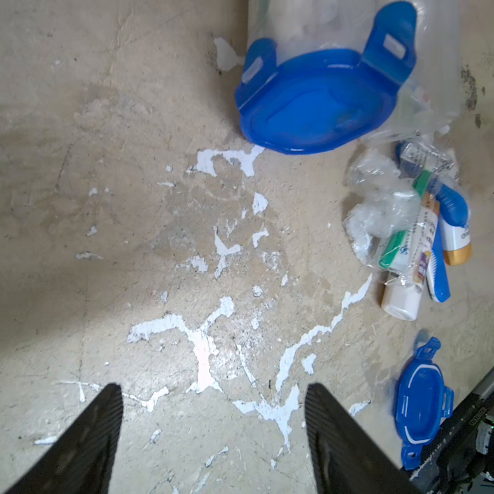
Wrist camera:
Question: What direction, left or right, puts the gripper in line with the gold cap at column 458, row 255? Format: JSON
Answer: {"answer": "right"}

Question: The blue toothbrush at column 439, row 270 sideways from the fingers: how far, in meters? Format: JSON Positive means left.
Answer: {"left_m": -0.251}

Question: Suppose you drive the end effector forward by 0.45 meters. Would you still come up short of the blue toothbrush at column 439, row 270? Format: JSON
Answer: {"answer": false}

